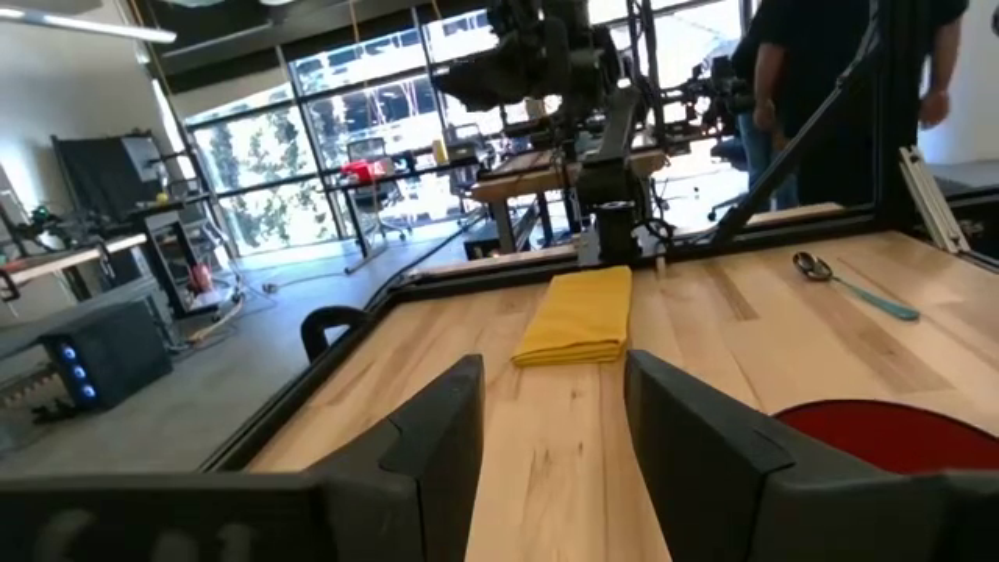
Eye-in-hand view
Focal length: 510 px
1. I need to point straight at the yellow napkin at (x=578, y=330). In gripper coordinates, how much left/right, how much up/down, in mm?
right: 68 mm; down: 176 mm
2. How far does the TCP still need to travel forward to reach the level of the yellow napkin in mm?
404 mm
